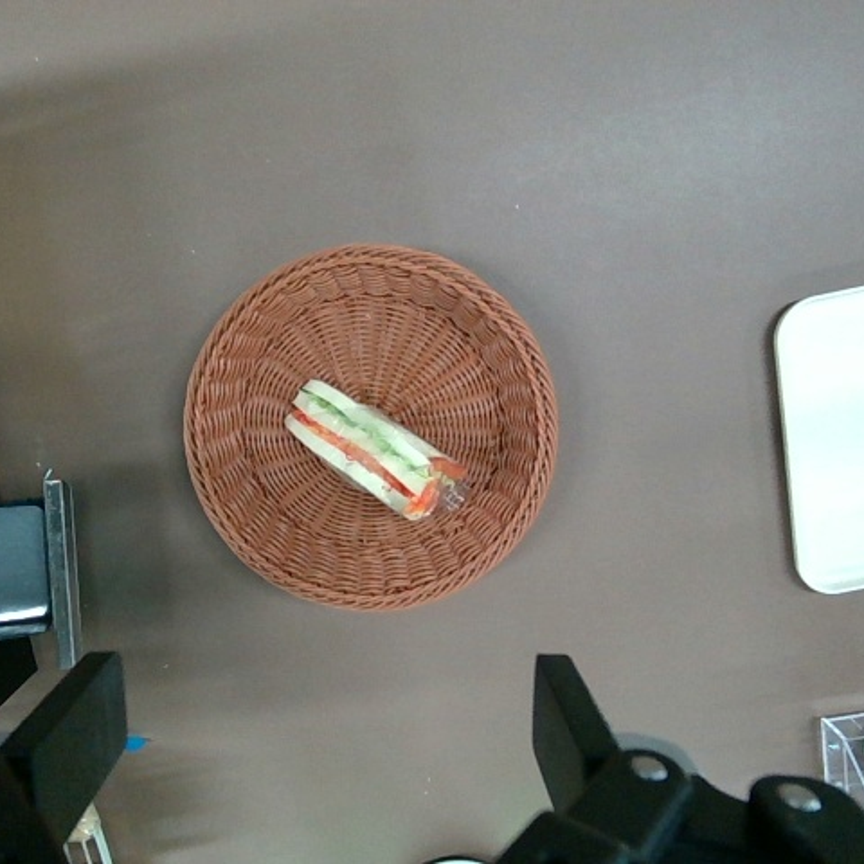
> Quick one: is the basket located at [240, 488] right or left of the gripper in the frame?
Left.
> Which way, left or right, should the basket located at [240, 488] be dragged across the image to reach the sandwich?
Right.
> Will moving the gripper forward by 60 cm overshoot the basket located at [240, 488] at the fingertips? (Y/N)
Y.
